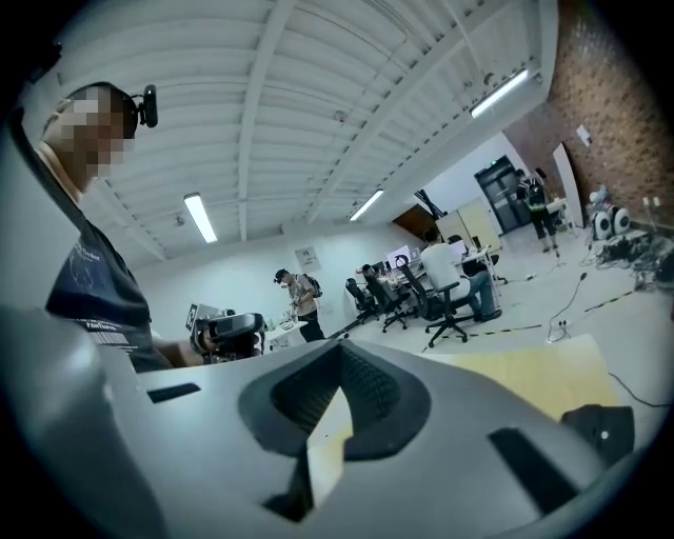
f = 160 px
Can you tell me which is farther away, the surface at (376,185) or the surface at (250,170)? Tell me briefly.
Farther: the surface at (376,185)
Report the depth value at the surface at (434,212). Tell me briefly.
Maybe 18.5 ft.
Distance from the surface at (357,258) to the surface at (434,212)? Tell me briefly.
~13.1 ft
